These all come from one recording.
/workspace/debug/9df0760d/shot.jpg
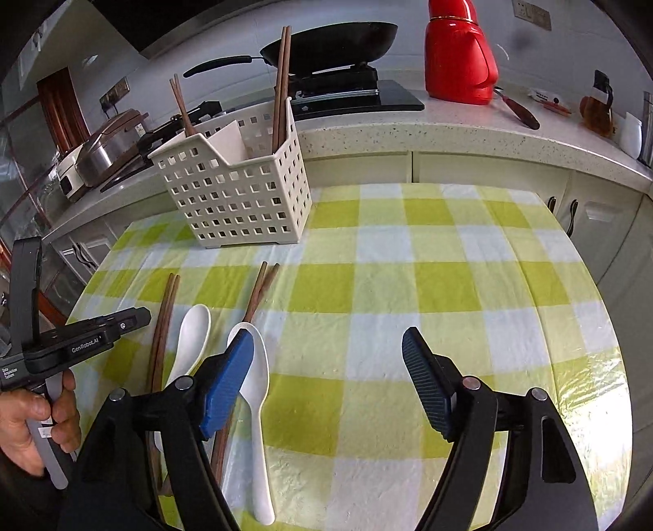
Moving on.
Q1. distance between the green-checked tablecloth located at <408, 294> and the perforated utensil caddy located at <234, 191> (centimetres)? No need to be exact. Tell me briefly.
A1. Straight line: 19 centimetres.

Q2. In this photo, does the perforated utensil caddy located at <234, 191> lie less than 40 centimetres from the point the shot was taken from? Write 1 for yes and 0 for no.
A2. 1

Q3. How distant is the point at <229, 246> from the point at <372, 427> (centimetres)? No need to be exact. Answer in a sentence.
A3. That's roughly 26 centimetres.

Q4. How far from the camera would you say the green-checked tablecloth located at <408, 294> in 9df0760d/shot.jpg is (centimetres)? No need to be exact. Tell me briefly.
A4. Close to 21 centimetres.

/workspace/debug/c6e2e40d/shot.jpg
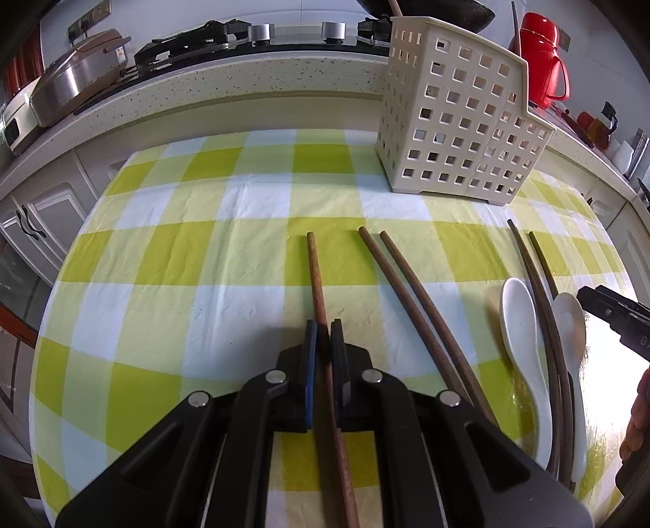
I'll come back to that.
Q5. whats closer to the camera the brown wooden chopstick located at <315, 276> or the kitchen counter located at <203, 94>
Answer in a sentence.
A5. The brown wooden chopstick is closest.

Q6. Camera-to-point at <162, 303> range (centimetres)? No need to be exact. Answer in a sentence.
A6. The point at <162, 303> sits about 14 centimetres away.

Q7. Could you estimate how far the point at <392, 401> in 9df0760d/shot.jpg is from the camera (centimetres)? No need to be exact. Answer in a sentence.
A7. The depth is 15 centimetres.

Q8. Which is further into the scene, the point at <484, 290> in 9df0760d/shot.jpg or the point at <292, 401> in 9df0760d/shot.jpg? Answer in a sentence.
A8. The point at <484, 290> in 9df0760d/shot.jpg lies farther out.

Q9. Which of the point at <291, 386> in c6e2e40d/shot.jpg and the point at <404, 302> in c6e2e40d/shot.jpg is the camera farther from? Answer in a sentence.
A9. That would be the point at <404, 302> in c6e2e40d/shot.jpg.

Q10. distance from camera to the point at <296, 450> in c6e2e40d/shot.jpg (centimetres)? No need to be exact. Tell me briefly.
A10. Close to 10 centimetres.

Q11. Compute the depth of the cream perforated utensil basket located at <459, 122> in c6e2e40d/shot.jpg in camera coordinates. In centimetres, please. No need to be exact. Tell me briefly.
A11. 14 centimetres from the camera.

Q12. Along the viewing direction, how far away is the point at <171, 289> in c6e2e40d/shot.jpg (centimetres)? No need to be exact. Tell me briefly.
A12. 14 centimetres from the camera.

